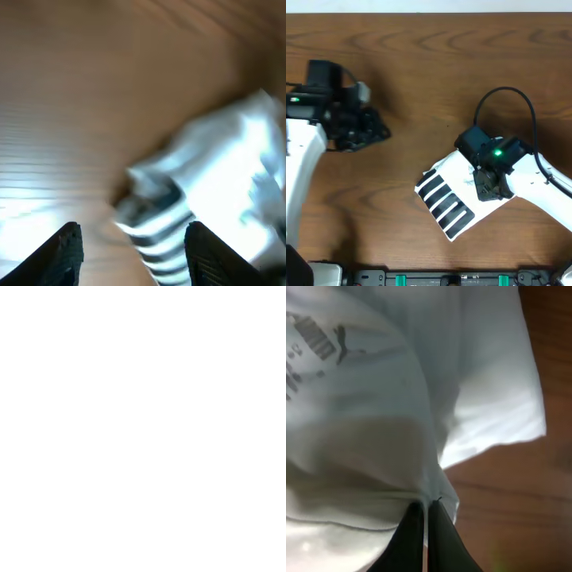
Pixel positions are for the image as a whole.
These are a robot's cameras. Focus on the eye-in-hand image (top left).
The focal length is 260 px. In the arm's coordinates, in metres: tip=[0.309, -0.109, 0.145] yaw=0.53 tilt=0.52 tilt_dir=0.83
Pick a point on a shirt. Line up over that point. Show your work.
Shirt: pixel (220, 175)
Going straight down, the gripper lands at: (47, 133)
Offset right in the image ≈ 0.165 m
Offset up in the image ≈ -0.054 m
Image right, in the arm's axes = (cos(yaw), sin(yaw)) = (cos(0.53), sin(0.53)) = (0.863, 0.506)
Image up, in the arm's axes = (-sin(yaw), cos(yaw)) = (-0.506, 0.863)
Move = offset right · image right + offset up · image up = 0.165 · (0.863, 0.506) + (-0.054) · (-0.506, 0.863) = (0.170, 0.037) m
New position = tip + move = (0.309, -0.109) + (0.170, 0.037) = (0.479, -0.072) m
Length of the move = √(0.170² + 0.037²) = 0.174 m
Lined up before the move (within 0.02 m)? 0.174 ≥ 0.02, so no
